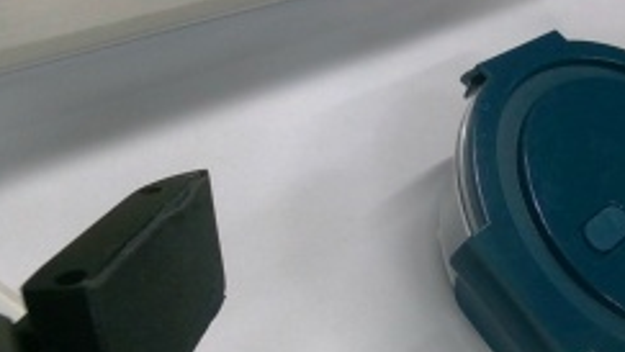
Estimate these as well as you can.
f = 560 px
**Question:** Where along the depth axis is the spot at column 214, row 181, counting from the camera? (in inches)
**Answer:** Roughly 9.4 inches

**Question:** Locate the blue lid and estimate the distance from the camera (inches). If it isn't there, say 'skip'.
**Answer:** column 610, row 206, 7.1 inches

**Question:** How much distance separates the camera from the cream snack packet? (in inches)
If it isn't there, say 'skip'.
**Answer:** skip

